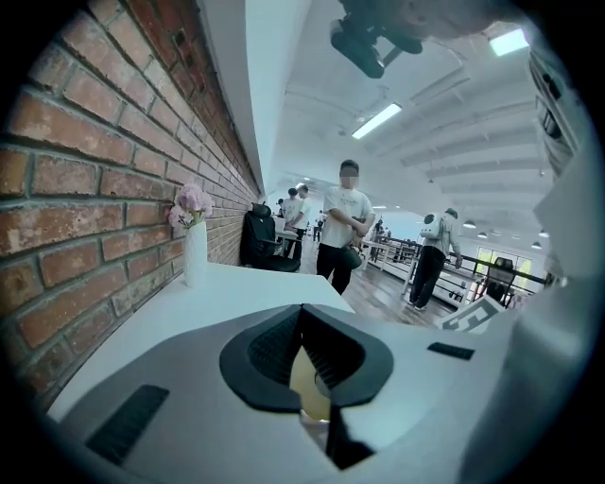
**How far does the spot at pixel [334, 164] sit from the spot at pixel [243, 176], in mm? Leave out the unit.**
2834

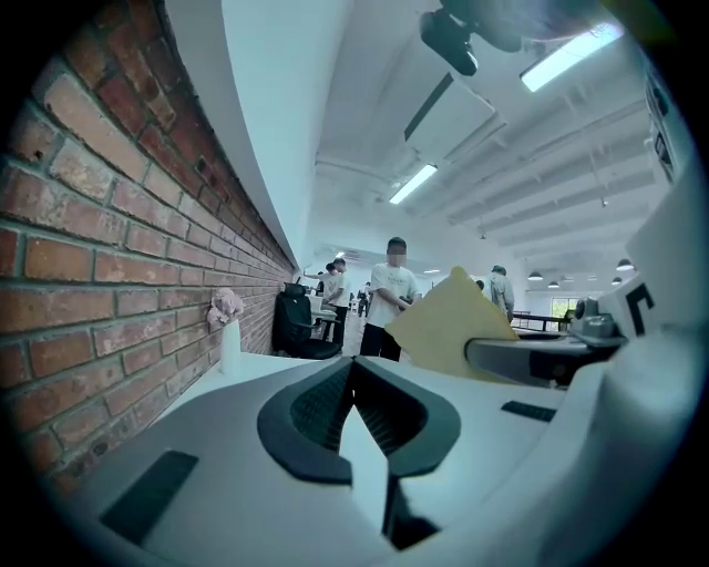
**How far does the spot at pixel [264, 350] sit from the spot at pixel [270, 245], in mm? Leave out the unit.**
932

